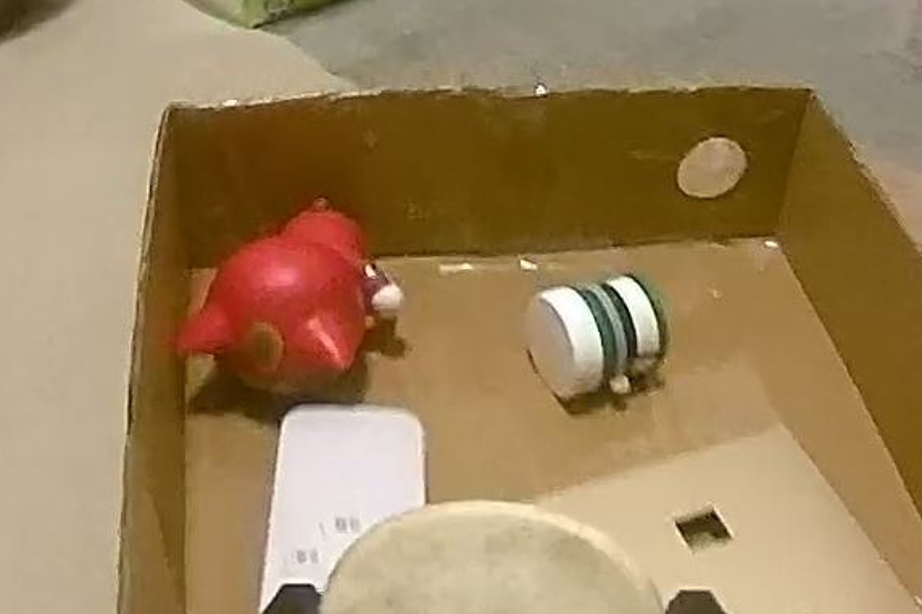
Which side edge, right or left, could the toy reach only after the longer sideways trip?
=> Right
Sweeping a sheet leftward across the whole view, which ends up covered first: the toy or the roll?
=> The roll
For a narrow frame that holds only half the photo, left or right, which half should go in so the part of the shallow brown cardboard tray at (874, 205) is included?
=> Right
